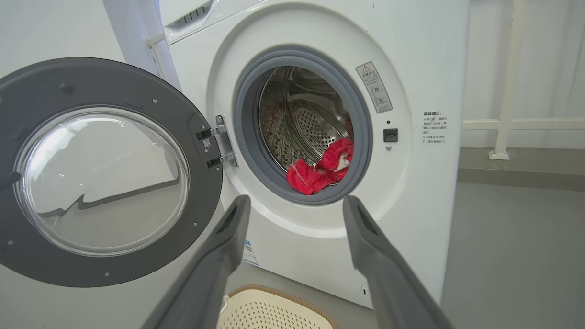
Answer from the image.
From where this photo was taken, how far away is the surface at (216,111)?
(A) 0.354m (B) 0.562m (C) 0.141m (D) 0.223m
B
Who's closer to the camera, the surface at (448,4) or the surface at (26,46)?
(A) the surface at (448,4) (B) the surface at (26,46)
A
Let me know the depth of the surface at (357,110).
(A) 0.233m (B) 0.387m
B
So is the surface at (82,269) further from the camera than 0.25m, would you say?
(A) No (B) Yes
B
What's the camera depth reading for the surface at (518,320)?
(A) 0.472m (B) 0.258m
A
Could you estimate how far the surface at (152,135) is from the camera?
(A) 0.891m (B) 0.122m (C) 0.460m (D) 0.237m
C
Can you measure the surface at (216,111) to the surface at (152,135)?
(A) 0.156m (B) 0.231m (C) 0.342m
A
